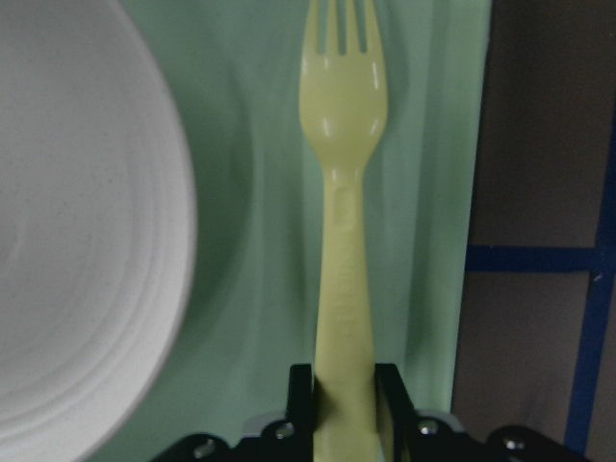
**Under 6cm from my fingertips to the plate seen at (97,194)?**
no

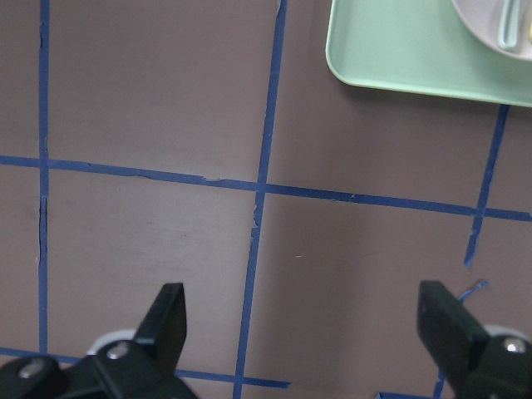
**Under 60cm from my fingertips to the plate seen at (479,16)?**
yes

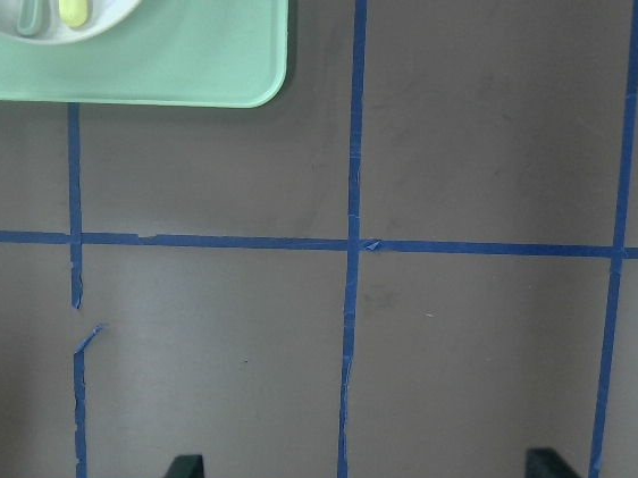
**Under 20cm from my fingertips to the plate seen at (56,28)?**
no

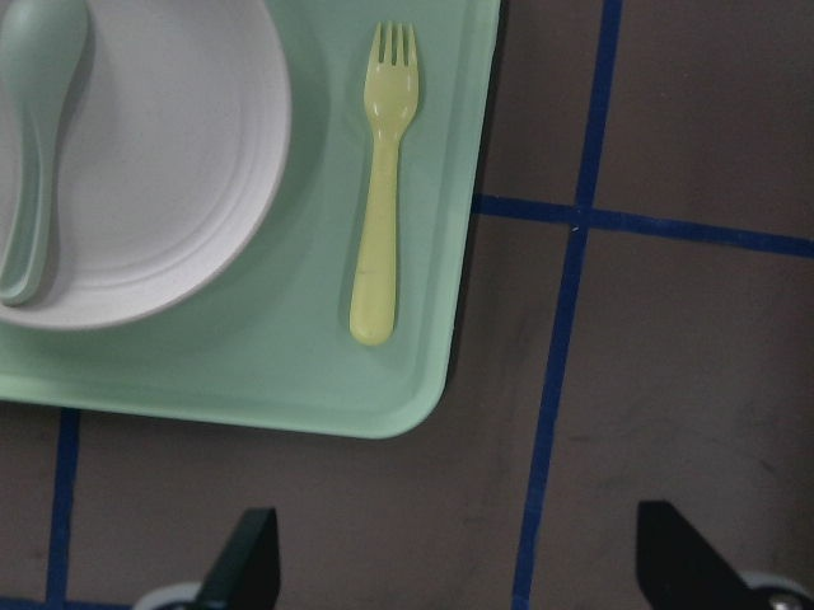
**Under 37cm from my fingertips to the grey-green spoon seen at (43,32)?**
yes

